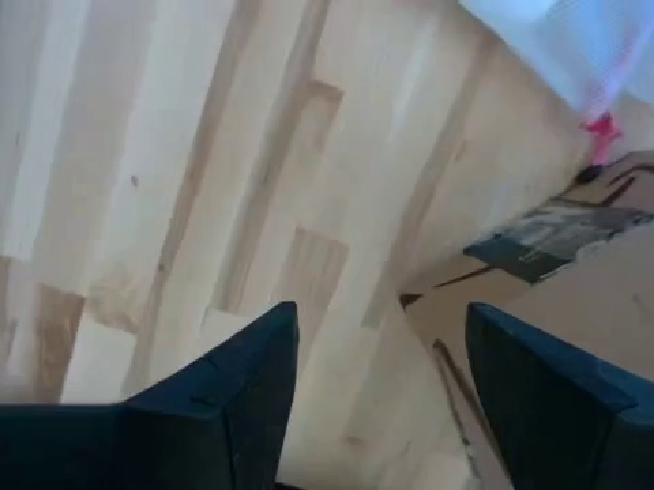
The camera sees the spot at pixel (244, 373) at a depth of 7 cm.
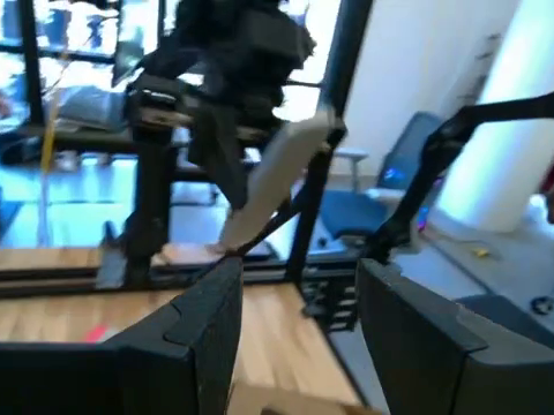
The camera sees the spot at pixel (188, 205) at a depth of 277 cm.
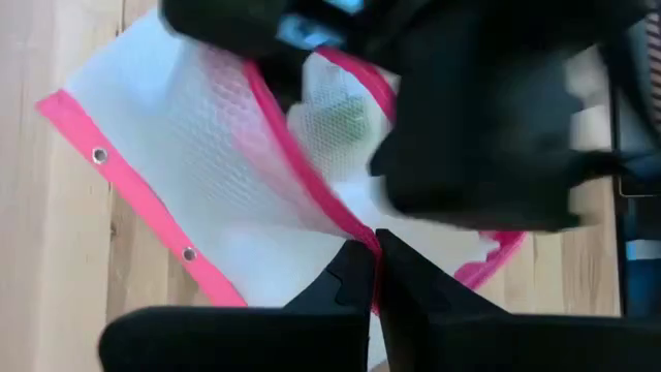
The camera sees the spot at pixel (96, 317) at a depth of 26 cm.
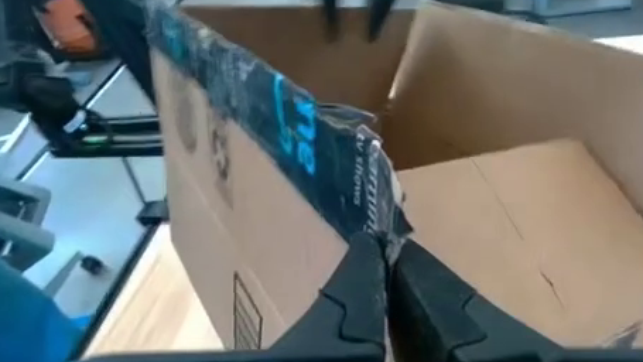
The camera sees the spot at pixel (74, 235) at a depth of 187 cm.
